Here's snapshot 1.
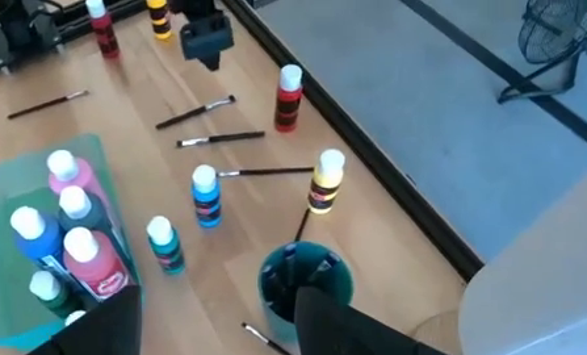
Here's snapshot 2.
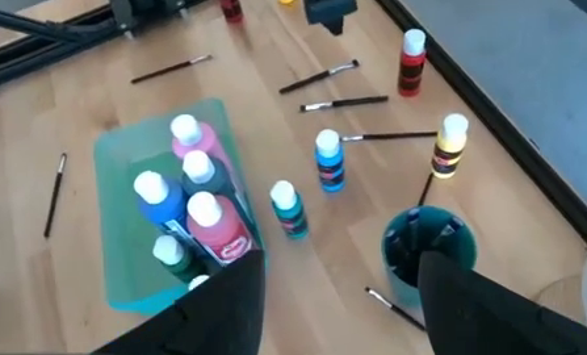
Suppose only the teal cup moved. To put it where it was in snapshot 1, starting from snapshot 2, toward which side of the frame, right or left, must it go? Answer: Left
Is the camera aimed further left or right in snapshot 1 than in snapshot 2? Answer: Right
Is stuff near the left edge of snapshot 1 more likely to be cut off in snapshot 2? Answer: No
